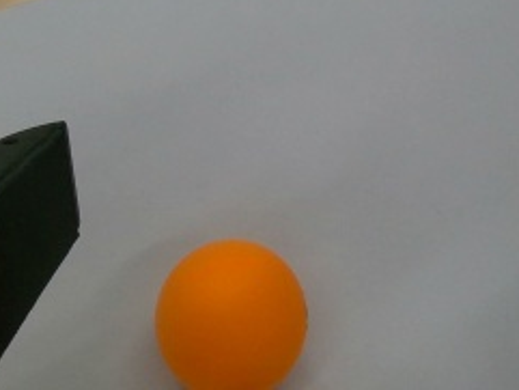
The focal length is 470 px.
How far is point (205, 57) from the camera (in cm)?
21.4
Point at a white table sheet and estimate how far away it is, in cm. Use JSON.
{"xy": [358, 57], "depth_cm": 22.2}
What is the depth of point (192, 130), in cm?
18.9
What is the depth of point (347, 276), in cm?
15.7
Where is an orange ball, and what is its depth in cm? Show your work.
Position in the image: (231, 326)
Edge pixels: (156, 314), (306, 314)
Size in the image = 306 - 156 = 150 px
Physical size ≈ 3.9 cm
Depth = focal length · physical size / size in the image = 470 · 3.9 / 150 = 12.2 cm
